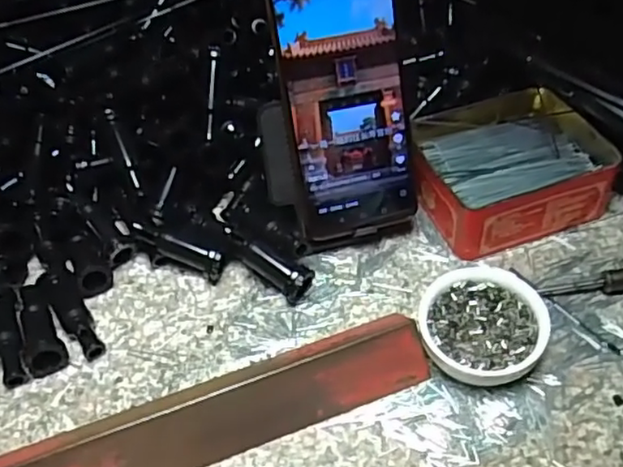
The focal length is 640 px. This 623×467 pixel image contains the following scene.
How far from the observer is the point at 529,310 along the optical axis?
1.204 ft

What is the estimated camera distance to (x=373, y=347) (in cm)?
36.2

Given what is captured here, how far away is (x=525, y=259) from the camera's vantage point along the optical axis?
0.42m

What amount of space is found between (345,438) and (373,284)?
0.11 metres

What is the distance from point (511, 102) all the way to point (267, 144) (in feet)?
0.68

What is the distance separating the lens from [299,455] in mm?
342

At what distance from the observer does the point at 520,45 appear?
1.544ft

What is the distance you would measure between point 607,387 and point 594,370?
1.3 cm

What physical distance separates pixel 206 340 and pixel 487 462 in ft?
0.59

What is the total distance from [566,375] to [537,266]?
8.3cm

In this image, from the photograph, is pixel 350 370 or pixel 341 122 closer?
pixel 350 370

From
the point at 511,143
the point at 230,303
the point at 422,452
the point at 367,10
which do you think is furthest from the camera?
the point at 511,143

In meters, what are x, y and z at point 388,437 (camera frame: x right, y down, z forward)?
(0.042, 0.111, 0.345)

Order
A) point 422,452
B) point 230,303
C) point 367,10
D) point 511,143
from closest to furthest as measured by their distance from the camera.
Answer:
point 422,452 → point 367,10 → point 230,303 → point 511,143

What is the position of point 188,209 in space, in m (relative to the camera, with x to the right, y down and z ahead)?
(-0.086, -0.017, 0.448)

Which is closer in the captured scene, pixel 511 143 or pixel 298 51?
pixel 298 51

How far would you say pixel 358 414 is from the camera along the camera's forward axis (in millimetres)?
355

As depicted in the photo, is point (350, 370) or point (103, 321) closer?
point (350, 370)

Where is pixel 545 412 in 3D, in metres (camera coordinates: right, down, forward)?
(0.129, 0.098, 0.347)

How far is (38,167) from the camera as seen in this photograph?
18.45 inches

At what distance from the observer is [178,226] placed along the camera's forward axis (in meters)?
0.45

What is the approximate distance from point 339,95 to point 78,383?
0.769 feet

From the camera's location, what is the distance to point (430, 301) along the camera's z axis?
0.38m
